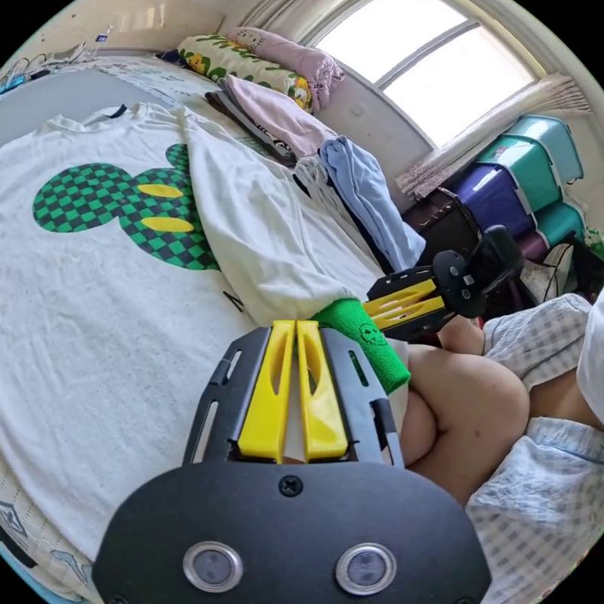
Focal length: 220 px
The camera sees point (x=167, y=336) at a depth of 6.2 in.
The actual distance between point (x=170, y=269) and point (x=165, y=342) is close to 3.0 in.
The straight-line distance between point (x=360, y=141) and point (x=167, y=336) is 80.9 in.
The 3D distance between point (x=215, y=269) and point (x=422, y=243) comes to 27.8 in.
